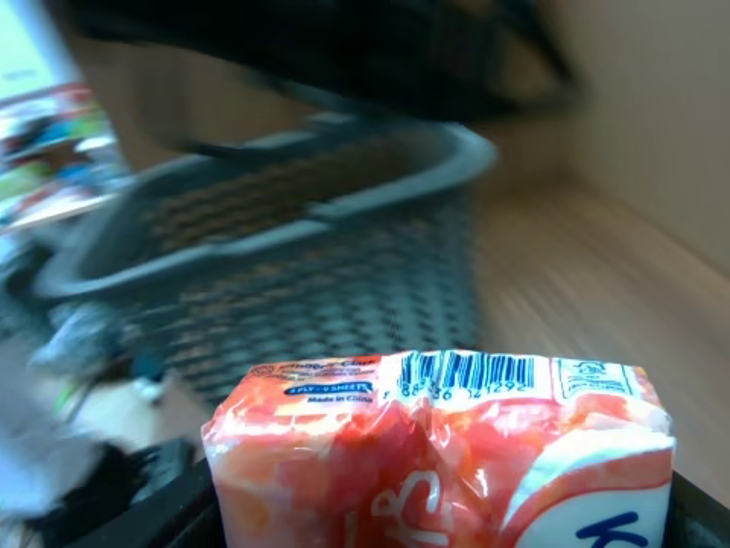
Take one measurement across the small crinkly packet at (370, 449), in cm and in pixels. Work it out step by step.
True size ≈ 6.6 cm
Edges: (206, 449), (672, 449)
Apparent size = 672 - 206 = 466 px
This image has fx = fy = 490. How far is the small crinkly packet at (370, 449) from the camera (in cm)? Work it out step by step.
Distance = focal length * true size / apparent size = 490 * 6.6 / 466 = 6.9 cm
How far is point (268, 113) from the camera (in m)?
0.818
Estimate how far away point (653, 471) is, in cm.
6.7
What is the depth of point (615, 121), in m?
0.839
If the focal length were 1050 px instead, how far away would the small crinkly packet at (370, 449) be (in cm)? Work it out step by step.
Distance = focal length * true size / apparent size = 1050 * 6.6 / 466 = 14.9 cm
